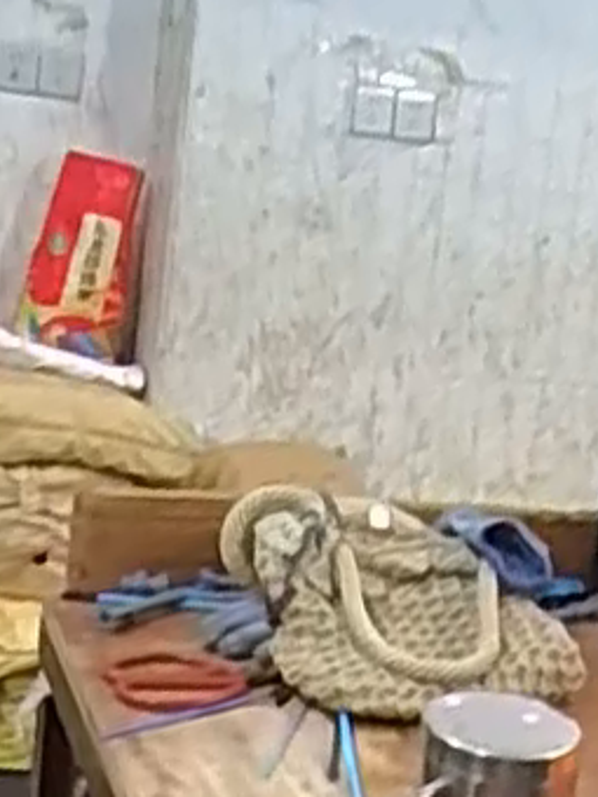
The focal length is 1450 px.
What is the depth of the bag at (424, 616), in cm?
107.5
